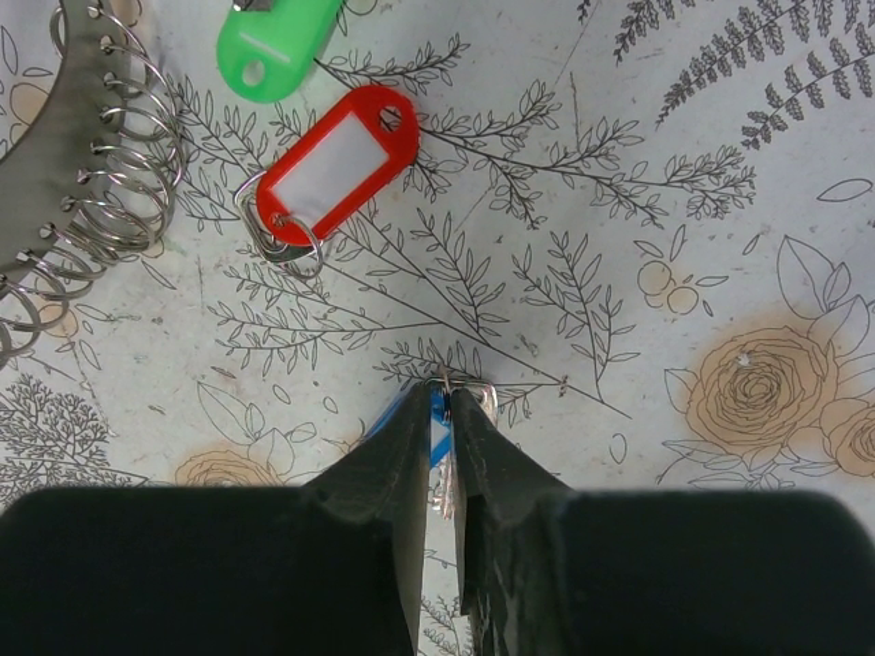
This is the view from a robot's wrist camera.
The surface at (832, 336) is 0 in above the table.
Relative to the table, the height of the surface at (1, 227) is 1 in.
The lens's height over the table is 6 in.
